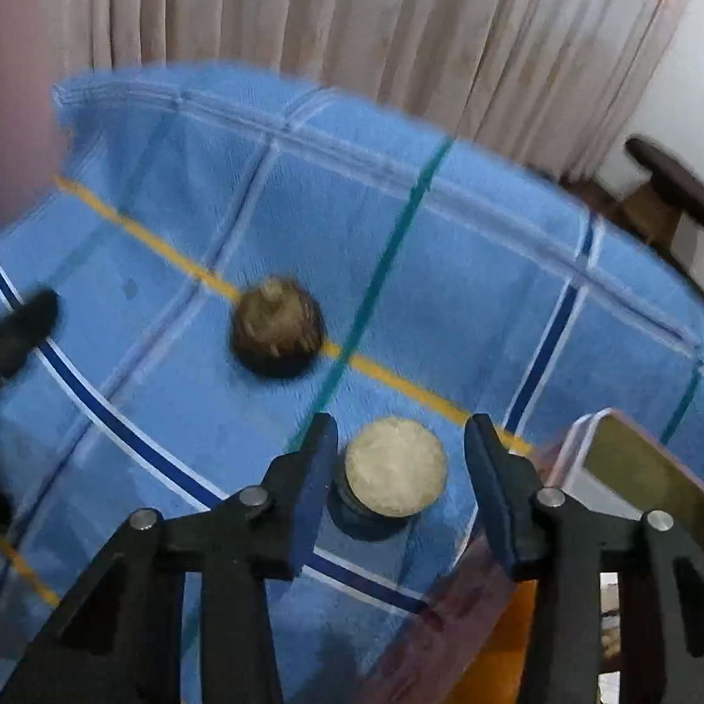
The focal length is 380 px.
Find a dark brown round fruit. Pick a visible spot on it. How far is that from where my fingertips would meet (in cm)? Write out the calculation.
Where the fingertips would meet: pixel (400, 430), depth ≈ 12.9 cm
Dark brown round fruit: pixel (278, 327), depth ≈ 13.7 cm
Ahead = object depth - fingertip depth = 13.7 - 12.9 = 0.8 cm
Right of the fingertips ≈ -4.6 cm
Down from the fingertips ≈ -3.6 cm
Total distance = √(ahead² + right² + down²) = √(0.8² + (-4.6)² + (-3.6)²) = 5.9 cm
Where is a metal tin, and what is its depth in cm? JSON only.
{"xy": [666, 494], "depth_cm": 12.5}
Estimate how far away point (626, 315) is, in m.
0.146
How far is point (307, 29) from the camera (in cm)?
68.9
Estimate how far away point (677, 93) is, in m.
1.386
